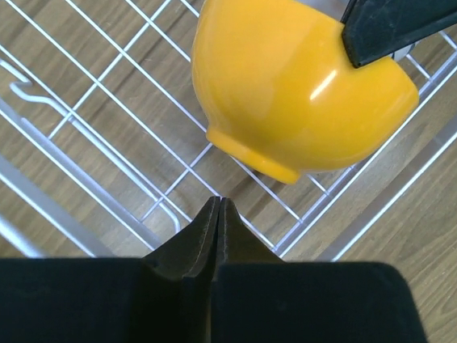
Using the dish rack at (114, 184) as the anchor, say whether the bowl at (288, 105) is right or left of it in the image. Answer in JSON.

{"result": "right"}

Does the bowl at (288, 105) have a width larger than 5.3 cm? Answer in JSON.

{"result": true}

Which way in the image, up or down, should the robot move the dish rack at (114, 184) to put it at the bowl at (288, 105)? Answer in JSON.

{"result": "up"}

Would getting the bowl at (288, 105) to the dish rack at (114, 184) involve moving it closer to the camera or farther from the camera? Answer in JSON.

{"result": "farther"}

